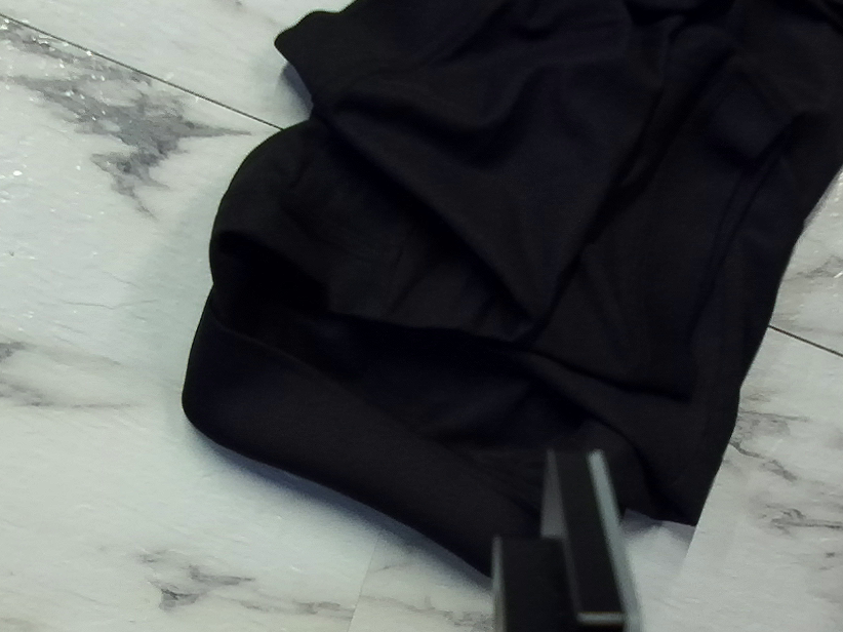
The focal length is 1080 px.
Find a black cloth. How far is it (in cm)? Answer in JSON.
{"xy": [594, 81], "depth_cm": 45.2}
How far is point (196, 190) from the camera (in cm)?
44.9
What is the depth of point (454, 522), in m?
0.469
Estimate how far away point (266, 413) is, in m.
0.445
